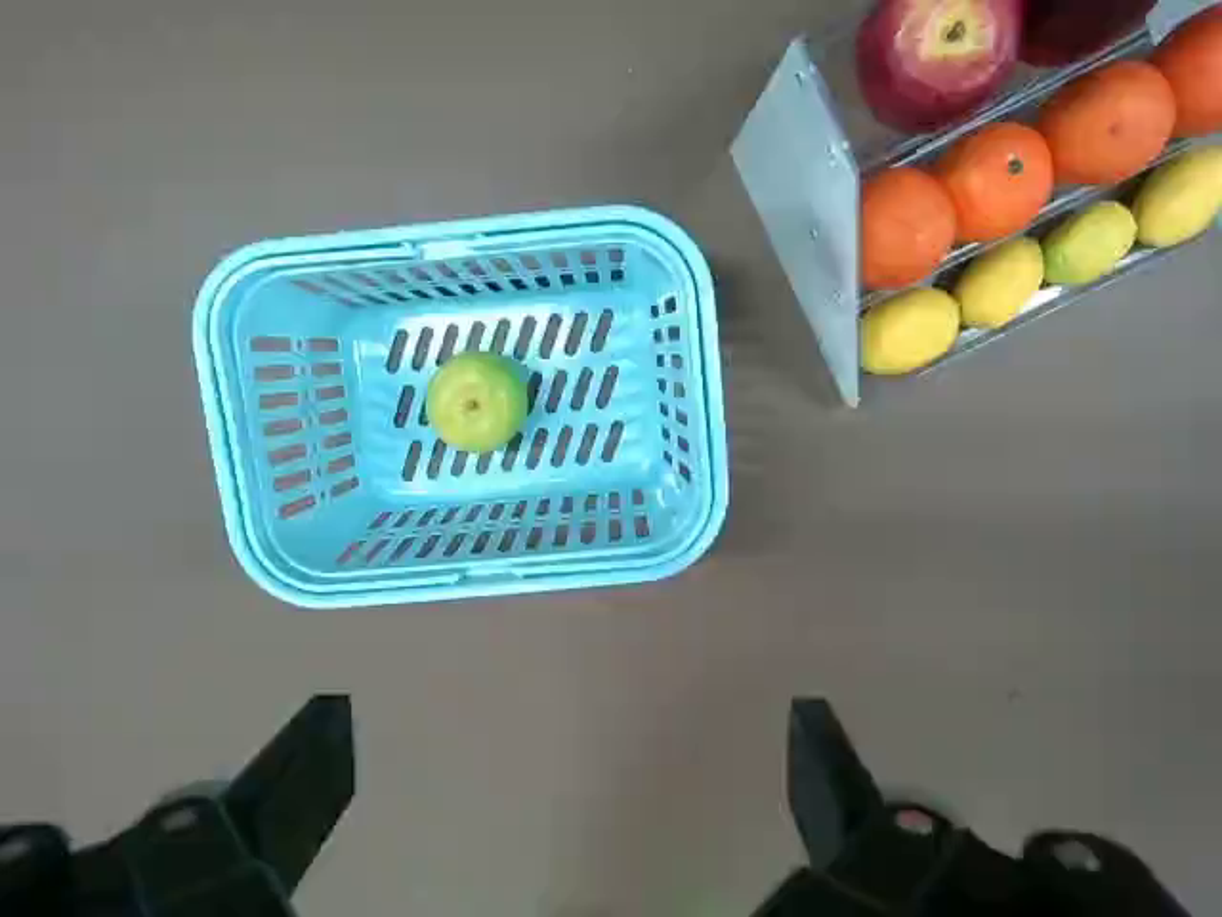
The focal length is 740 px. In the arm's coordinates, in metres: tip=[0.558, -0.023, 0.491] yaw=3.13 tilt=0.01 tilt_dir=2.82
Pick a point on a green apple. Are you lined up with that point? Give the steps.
Green apple: at (474, 402)
Spot straight below the gripper: (608, 453)
Offset right in the picture: about -0.102 m
Offset up in the picture: about 0.048 m
Picture right, in the arm's axes = (cos(yaw), sin(yaw)) = (cos(3.13), sin(3.13)) = (-1.000, 0.012)
Picture up, in the arm's axes = (-sin(yaw), cos(yaw)) = (-0.012, -1.000)
Move = offset right * picture right + offset up * picture up = -0.102 * (-1.000, 0.012) + 0.048 * (-0.012, -1.000) = (0.101, -0.049) m
Goal = tip + move = (0.558, -0.023) + (0.101, -0.049) = (0.659, -0.072) m
Length of the move = sqrt(0.101^2 + (-0.049)^2) = 0.112 m
Lined up (within 0.02 m)? 0.112 >= 0.02, so no
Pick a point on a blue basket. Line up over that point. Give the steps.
Blue basket: at (703, 409)
Spot straight below the gripper: (608, 453)
Offset right in the picture: about 0.062 m
Offset up in the picture: about 0.048 m
Picture right, in the arm's axes = (cos(yaw), sin(yaw)) = (cos(3.13), sin(3.13)) = (-1.000, 0.012)
Picture up, in the arm's axes = (-sin(yaw), cos(yaw)) = (-0.012, -1.000)
Move = offset right * picture right + offset up * picture up = 0.062 * (-1.000, 0.012) + 0.048 * (-0.012, -1.000) = (-0.063, -0.047) m
Goal = tip + move = (0.558, -0.023) + (-0.063, -0.047) = (0.495, -0.070) m
Length of the move = sqrt((-0.063)^2 + (-0.047)^2) = 0.079 m
Lined up before moving (within 0.02 m)? 0.079 >= 0.02, so no
